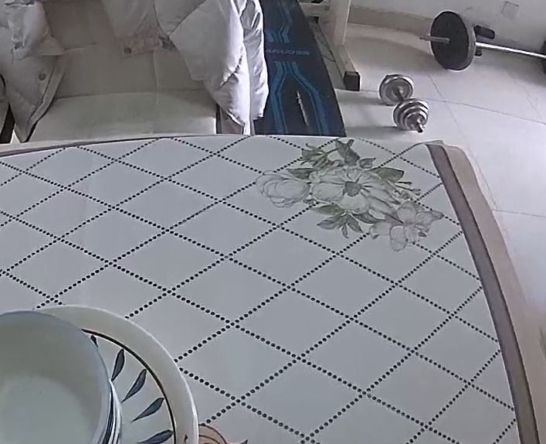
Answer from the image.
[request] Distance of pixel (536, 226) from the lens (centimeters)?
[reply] 155.9 cm
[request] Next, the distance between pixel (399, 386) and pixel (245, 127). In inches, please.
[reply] 33.3 in
